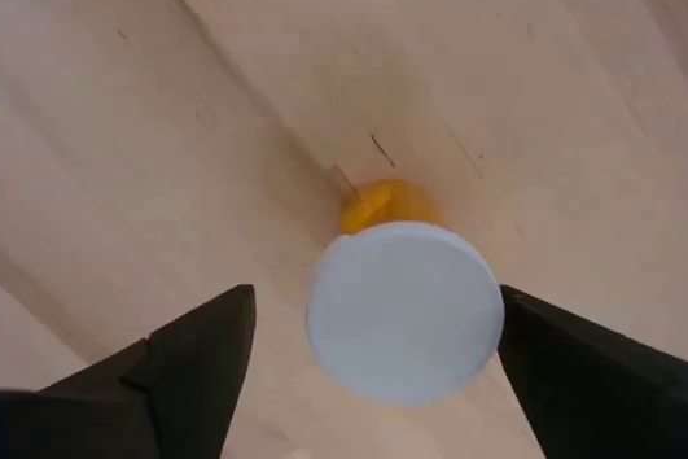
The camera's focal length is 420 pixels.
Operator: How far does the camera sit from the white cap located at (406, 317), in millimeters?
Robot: Approximately 89 millimeters.
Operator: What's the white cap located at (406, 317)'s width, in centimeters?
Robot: Approximately 4.1 centimeters.
